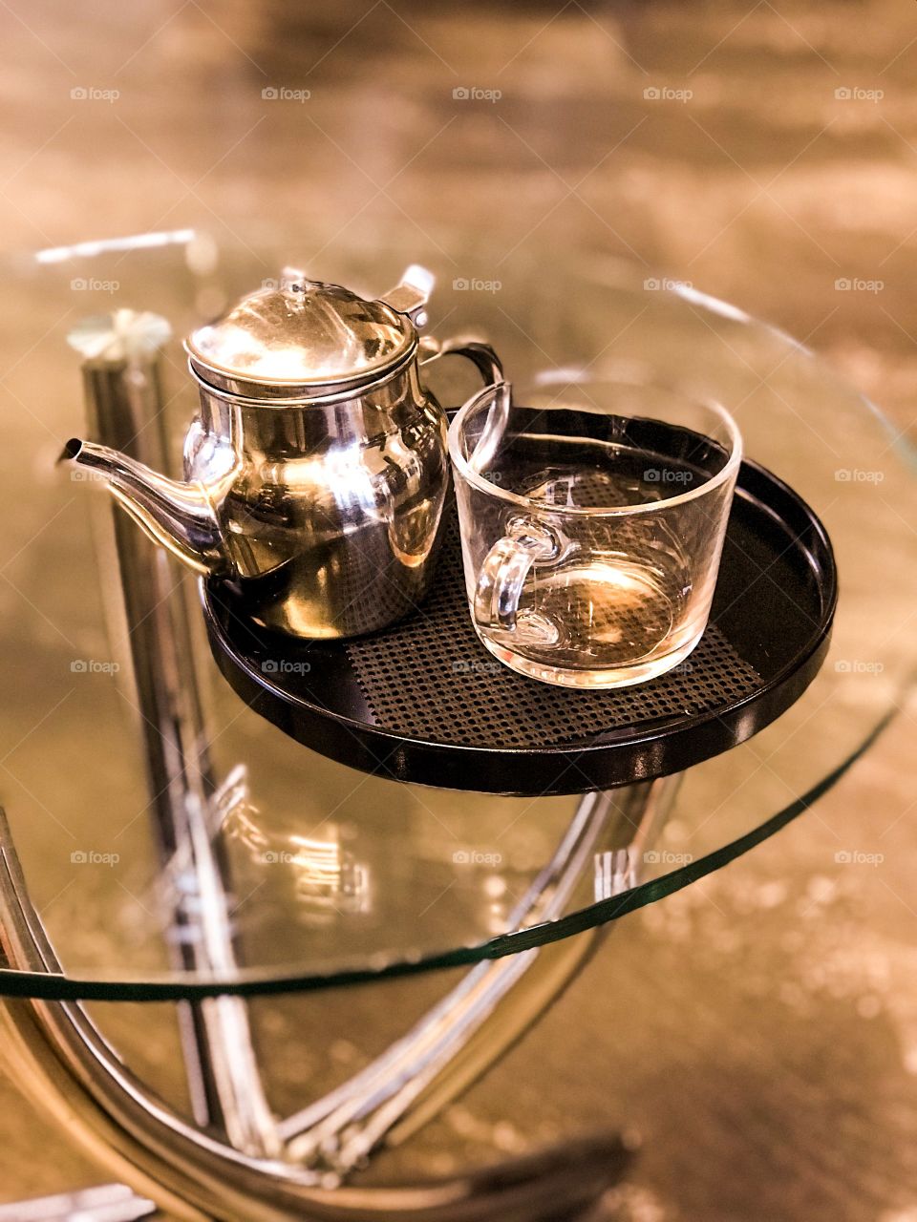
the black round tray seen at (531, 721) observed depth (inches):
26.9
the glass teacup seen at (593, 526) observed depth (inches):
27.3
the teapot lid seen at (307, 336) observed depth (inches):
27.0
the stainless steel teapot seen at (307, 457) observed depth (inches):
27.3
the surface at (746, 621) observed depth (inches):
28.7
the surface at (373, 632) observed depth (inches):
28.6
